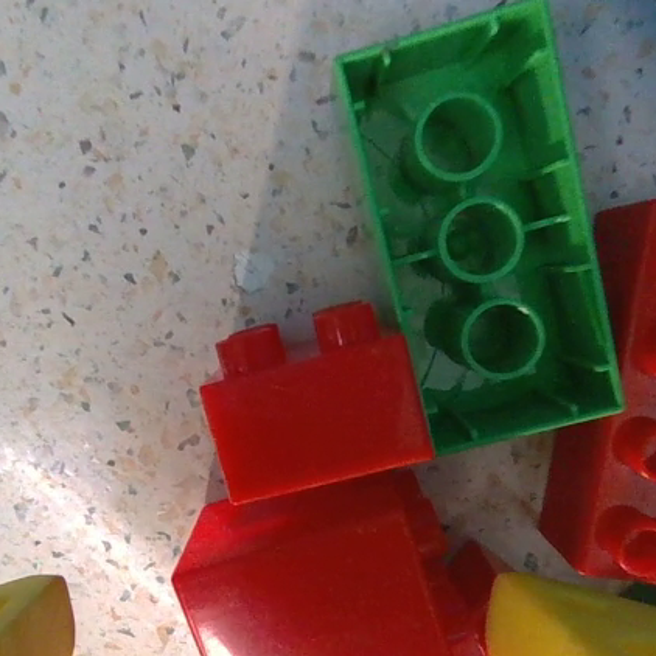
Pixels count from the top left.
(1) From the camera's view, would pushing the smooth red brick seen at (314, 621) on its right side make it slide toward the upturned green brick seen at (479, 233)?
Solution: no
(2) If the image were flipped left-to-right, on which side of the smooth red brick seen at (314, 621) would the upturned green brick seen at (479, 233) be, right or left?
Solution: left
